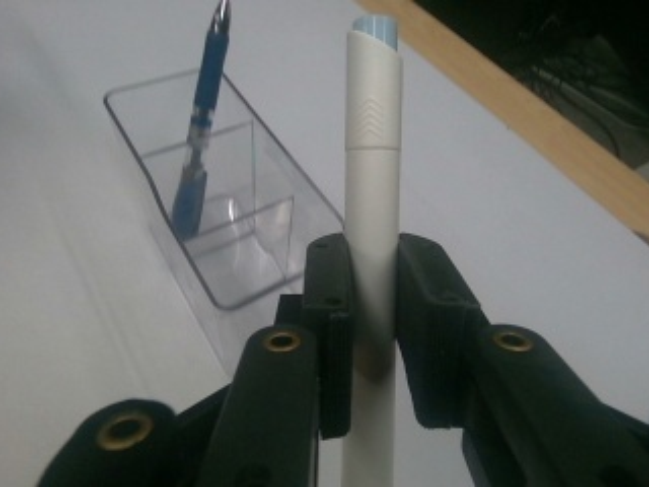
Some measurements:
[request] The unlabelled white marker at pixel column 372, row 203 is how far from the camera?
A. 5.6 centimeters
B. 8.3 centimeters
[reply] B
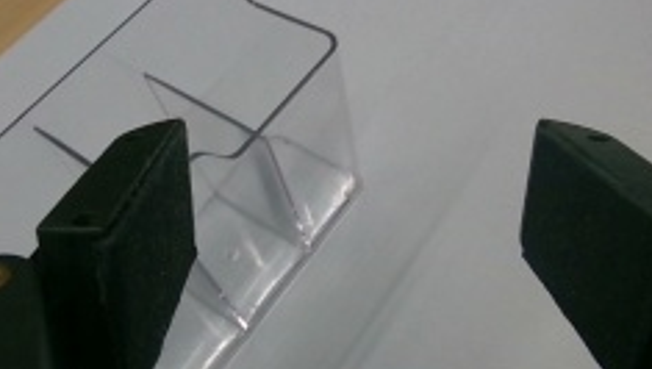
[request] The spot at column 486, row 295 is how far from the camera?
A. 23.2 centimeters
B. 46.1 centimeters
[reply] A
